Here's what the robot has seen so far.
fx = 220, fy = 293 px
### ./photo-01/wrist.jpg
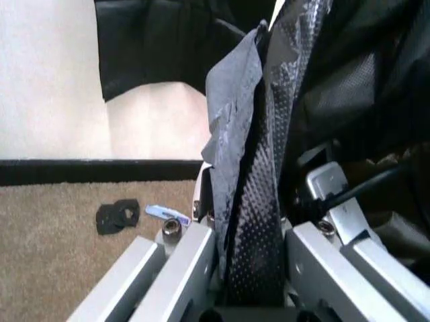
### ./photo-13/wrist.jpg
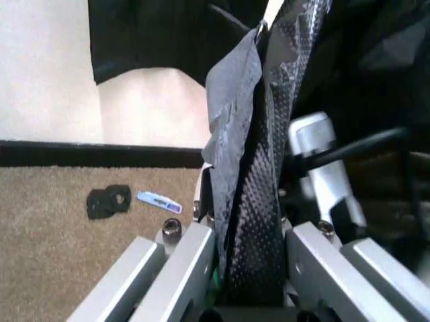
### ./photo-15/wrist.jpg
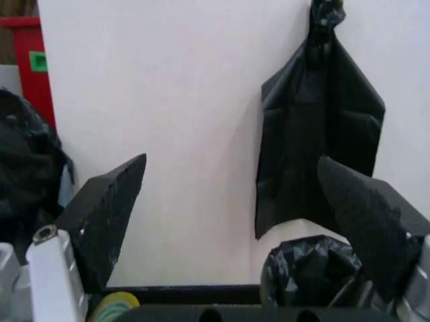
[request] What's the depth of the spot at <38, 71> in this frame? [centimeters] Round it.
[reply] ~59 centimetres.
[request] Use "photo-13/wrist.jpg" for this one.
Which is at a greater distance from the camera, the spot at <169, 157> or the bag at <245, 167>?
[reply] The spot at <169, 157>.
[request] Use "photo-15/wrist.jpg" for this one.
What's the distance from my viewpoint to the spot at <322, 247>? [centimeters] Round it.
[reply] ~41 centimetres.
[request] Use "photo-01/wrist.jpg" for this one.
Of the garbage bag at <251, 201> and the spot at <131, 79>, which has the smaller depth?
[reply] The garbage bag at <251, 201>.
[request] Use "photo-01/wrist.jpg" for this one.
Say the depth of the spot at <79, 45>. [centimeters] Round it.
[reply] ~36 centimetres.
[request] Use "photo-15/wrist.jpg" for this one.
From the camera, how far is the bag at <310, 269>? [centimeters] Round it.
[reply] ~40 centimetres.
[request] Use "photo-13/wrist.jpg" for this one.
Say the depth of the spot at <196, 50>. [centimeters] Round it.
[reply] ~42 centimetres.
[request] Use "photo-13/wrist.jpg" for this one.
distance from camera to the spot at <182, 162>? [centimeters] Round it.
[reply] ~60 centimetres.
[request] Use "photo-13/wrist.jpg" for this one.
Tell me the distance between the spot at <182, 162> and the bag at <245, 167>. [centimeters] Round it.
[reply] ~52 centimetres.
